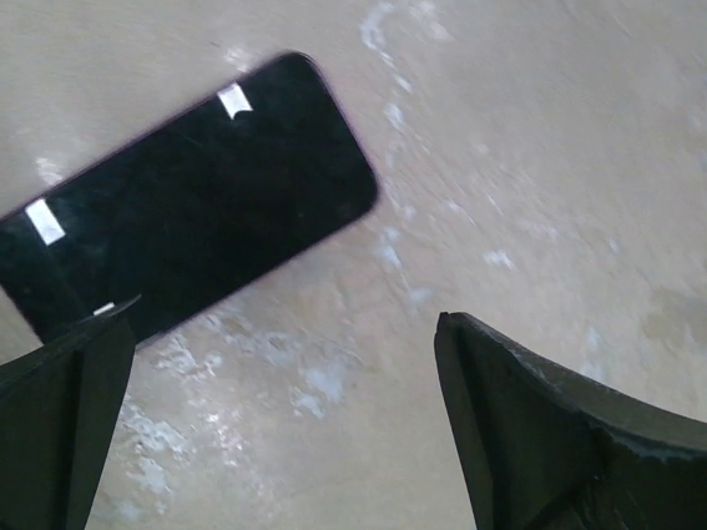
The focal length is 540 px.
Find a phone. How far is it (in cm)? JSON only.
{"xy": [226, 192], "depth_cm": 20.7}
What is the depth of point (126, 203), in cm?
20.5
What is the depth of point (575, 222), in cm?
22.8
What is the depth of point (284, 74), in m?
0.202
